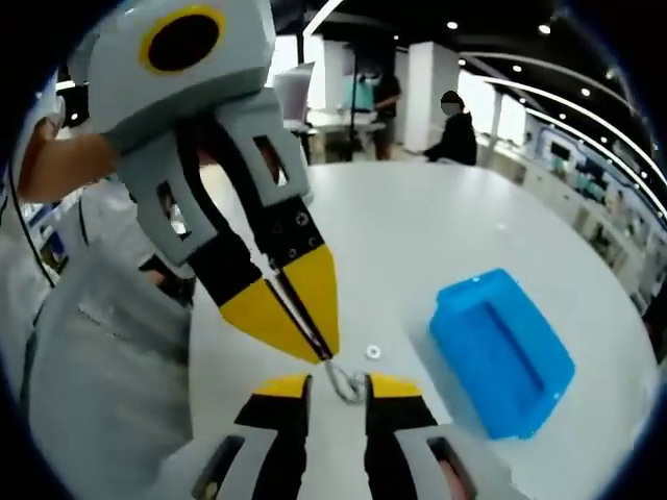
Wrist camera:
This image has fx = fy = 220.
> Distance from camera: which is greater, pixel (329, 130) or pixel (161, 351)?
Pixel (329, 130).
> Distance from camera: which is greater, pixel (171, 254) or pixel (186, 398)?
Pixel (186, 398).
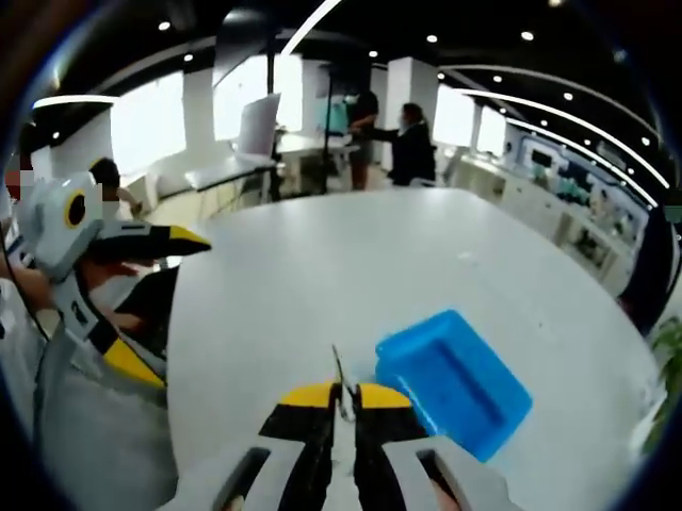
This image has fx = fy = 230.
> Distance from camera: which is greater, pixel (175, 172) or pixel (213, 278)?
Pixel (175, 172).
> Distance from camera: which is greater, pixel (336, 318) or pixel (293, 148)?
Pixel (293, 148).
